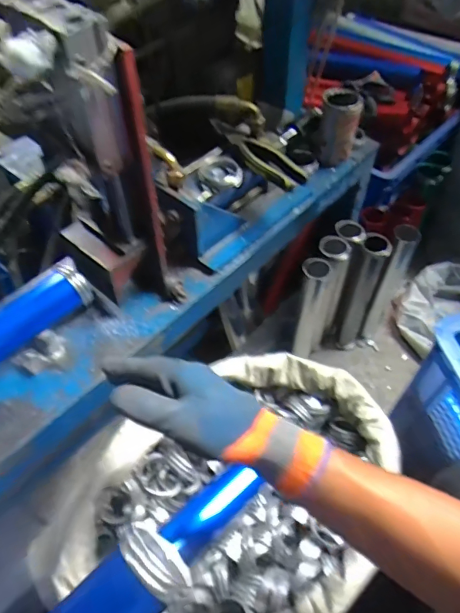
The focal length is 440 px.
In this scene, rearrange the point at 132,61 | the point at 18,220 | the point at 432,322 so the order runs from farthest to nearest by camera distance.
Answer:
the point at 432,322 > the point at 18,220 > the point at 132,61

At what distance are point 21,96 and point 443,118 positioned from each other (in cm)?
100.0

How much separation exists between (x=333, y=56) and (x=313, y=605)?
1.080 meters

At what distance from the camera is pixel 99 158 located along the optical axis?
42.4cm

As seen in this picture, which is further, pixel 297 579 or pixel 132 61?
pixel 297 579

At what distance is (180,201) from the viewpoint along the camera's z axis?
58.1 centimetres

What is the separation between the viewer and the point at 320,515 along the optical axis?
0.346m

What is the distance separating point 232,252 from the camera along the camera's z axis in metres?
0.658

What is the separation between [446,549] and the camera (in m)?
0.310

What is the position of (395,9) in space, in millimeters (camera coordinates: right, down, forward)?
(483, -871, 1289)

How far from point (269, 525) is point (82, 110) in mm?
521

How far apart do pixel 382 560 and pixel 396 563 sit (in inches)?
0.44

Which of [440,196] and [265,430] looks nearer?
[265,430]

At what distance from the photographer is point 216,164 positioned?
640mm

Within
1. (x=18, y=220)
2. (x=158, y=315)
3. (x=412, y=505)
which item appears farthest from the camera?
(x=18, y=220)

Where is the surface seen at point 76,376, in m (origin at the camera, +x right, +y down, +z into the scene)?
(-0.187, 0.086, 0.536)

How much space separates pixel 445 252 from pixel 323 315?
0.423 m

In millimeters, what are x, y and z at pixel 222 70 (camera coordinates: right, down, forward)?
(-13, -390, 729)

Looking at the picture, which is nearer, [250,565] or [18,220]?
[250,565]

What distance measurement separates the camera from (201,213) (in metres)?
0.582

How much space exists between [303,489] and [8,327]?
1.294 ft

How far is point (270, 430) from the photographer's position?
1.142 feet

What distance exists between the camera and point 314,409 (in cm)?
62.6
